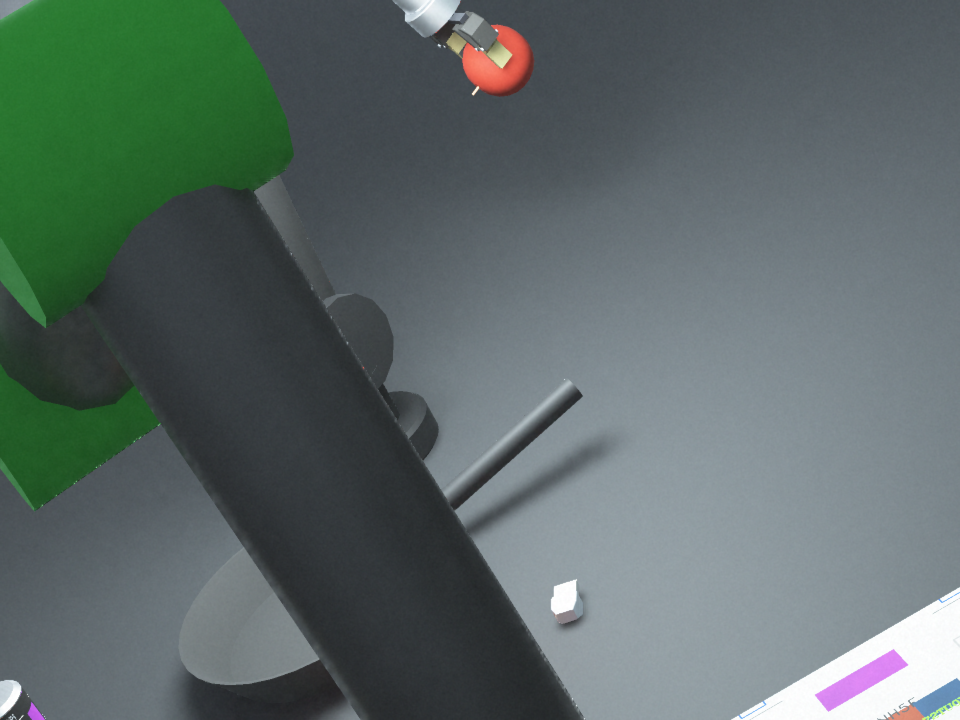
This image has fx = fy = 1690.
Would the spot at <107, 497> be more than 400 cm from the camera in this shot?
A: Yes
B: No
B
Quick one: depth of the spot at <569, 403>?
A: 100 cm
B: 308 cm
C: 212 cm
D: 145 cm
D
Estimate the camera's range to the plug @ <567, 602>.
A: 216 cm
B: 129 cm
B
How much distance separates the camera from the spot at <204, 658>?
A: 76 cm
B: 144 cm
B
Depth difference? the spot at <461, 99> vs. the spot at <522, 690>.
A: 183 cm
B: 38 cm
C: 83 cm
A
Which one's further back, the spot at <606, 632> or the spot at <219, 8>?
A: the spot at <606, 632>
B: the spot at <219, 8>
A
